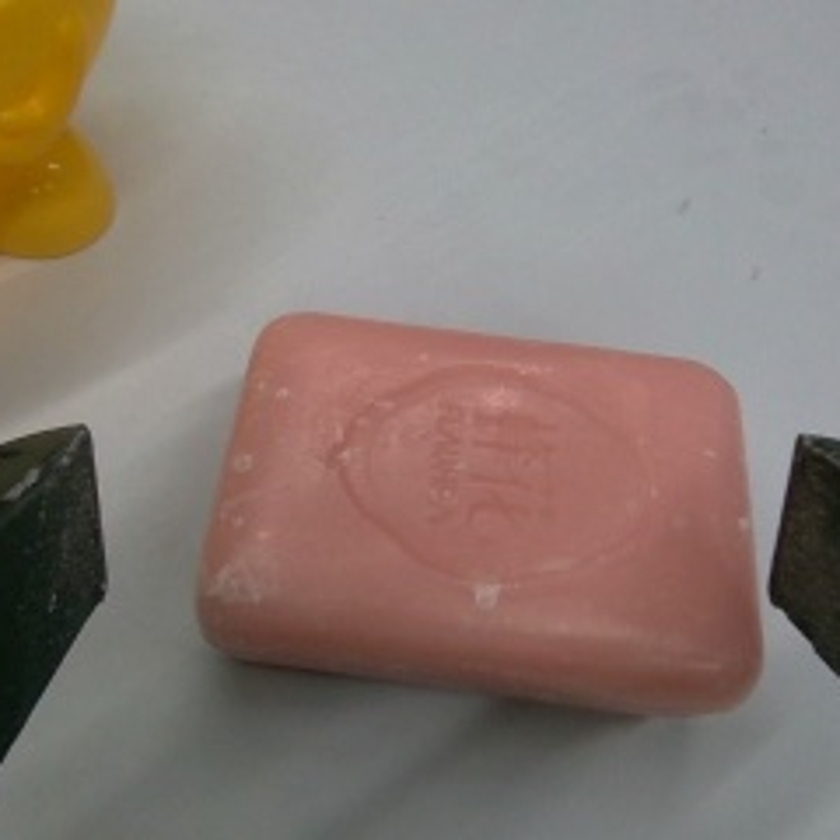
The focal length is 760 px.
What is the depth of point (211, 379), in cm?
14.5
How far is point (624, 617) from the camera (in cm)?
9.7
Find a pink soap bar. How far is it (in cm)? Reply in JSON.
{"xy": [481, 533], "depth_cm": 10.1}
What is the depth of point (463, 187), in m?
0.17
